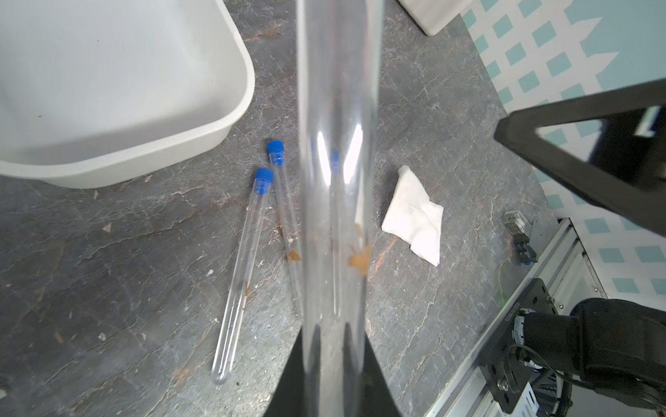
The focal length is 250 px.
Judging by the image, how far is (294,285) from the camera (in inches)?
9.04

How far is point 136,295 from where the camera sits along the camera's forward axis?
6.90 inches

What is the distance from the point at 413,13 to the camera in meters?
0.408

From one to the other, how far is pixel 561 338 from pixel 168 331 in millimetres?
421

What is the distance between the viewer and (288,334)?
0.218m

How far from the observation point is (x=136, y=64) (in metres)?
0.201

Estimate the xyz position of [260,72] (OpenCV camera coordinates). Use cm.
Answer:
(-7.8, -13.7, 25.9)

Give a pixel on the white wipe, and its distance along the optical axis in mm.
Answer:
(413, 216), 301 mm

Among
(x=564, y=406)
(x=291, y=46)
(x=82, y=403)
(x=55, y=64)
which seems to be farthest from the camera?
(x=564, y=406)

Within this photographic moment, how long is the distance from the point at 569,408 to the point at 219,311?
1.601 ft

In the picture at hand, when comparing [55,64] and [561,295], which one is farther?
[561,295]

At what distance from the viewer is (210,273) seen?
199mm

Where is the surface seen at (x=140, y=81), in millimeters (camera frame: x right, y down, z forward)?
(-161, -99, 201)

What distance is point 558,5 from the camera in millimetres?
434

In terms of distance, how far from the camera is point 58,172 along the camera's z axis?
0.120 m

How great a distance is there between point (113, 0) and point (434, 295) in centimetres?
42.4

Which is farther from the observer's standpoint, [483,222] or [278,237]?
[483,222]

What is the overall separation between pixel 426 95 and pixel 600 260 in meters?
0.496
